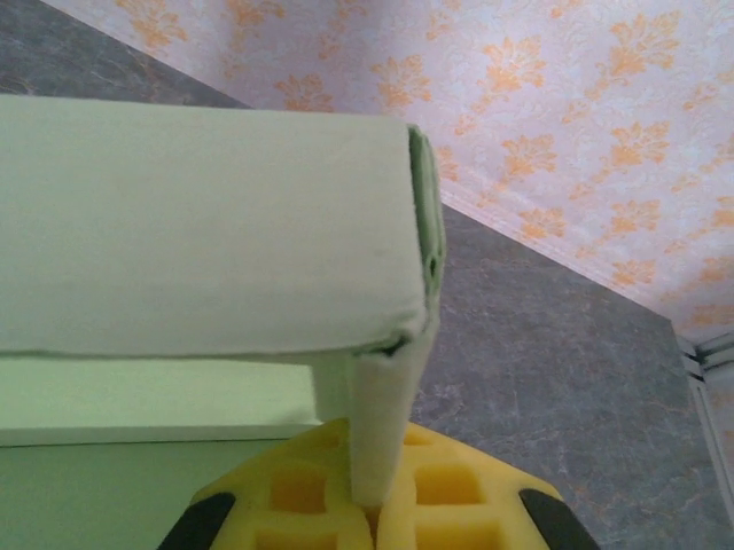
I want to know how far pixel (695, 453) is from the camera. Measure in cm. 47.9 centimetres
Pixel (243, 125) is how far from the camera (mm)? 65 millimetres
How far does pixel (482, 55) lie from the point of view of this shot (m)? 0.368 metres
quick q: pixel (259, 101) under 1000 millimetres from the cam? Yes
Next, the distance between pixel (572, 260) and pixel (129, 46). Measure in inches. 20.5 inches
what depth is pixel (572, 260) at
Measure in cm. 53.9 centimetres
